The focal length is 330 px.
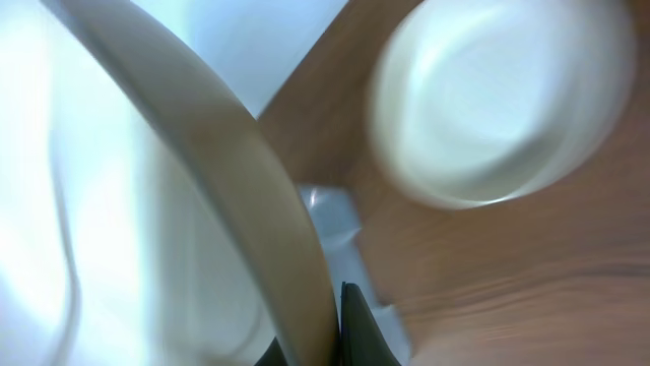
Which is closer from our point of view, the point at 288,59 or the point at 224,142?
the point at 224,142

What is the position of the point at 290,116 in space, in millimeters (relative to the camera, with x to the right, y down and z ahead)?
(-53, -111, 560)

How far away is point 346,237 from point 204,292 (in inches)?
12.93

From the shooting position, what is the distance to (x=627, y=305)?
25.3cm

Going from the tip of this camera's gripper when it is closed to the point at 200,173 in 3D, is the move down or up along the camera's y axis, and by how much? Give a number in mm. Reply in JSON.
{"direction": "up", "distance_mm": 36}

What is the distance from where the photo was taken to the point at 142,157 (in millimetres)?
140

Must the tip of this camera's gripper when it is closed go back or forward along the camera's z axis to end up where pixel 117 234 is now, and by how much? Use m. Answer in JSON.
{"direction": "forward", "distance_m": 0.058}

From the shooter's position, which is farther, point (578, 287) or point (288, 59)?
point (288, 59)

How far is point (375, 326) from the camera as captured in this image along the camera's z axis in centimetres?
6.9

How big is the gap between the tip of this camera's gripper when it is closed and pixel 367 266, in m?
0.36

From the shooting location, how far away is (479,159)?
1.082 feet

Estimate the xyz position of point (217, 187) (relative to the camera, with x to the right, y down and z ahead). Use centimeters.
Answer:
(-2.0, 0.1, 6.3)

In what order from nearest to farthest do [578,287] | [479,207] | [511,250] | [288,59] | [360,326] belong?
1. [360,326]
2. [578,287]
3. [511,250]
4. [479,207]
5. [288,59]

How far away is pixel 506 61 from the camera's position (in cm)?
31.1

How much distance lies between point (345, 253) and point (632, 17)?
372 millimetres

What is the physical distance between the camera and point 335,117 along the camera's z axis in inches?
18.99

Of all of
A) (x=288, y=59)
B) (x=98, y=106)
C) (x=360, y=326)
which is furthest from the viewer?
(x=288, y=59)

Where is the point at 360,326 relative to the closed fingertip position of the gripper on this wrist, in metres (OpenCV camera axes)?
(0.008, -0.005, -0.027)

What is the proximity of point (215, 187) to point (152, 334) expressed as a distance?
0.14 metres

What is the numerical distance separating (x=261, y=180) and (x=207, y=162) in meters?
0.01

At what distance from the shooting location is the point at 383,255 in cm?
42.0

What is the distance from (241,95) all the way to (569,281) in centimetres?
51.0

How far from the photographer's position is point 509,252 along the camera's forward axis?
0.31 metres

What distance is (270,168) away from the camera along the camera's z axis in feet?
0.27

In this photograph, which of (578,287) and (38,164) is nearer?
(38,164)

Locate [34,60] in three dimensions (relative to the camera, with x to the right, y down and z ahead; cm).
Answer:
(-11.8, -5.0, 13.4)

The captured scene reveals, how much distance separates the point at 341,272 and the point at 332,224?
7.1 centimetres
